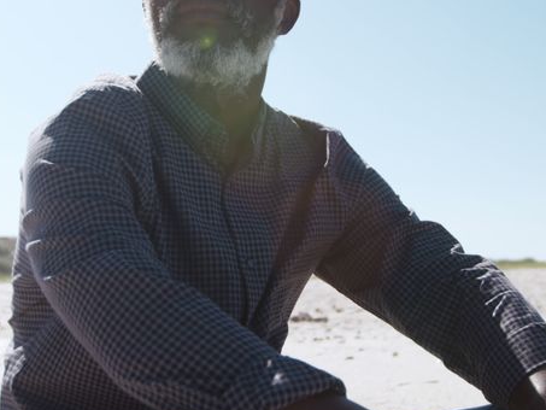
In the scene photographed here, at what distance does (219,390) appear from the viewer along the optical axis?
152 centimetres

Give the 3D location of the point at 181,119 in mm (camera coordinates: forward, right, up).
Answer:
(2193, -213, 198)

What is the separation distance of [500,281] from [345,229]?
16.8 inches

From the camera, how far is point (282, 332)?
92.3 inches

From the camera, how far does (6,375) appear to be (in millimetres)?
1906

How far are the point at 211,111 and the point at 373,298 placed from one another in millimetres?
668

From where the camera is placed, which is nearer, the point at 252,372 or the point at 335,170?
the point at 252,372

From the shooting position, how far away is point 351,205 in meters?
2.45

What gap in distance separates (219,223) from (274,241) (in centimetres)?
20

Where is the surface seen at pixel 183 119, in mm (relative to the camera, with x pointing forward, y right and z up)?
(2195, -207, 198)

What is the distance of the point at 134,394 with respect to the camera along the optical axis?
5.25 feet

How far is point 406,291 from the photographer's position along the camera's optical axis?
2.41 m

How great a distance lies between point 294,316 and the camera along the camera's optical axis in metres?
10.8

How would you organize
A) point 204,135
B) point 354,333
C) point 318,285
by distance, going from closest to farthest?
point 204,135
point 354,333
point 318,285

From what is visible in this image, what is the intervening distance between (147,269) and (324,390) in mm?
369

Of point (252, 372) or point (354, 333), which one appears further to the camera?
point (354, 333)

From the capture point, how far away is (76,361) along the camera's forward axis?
179 centimetres

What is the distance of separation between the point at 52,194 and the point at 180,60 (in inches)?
26.9

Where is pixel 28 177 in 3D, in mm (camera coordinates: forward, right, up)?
(1877, -485, 54)

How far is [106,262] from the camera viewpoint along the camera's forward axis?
1.62m

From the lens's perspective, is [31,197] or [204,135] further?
[204,135]

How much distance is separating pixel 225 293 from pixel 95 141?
1.43ft

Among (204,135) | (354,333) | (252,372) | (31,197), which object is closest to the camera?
(252,372)
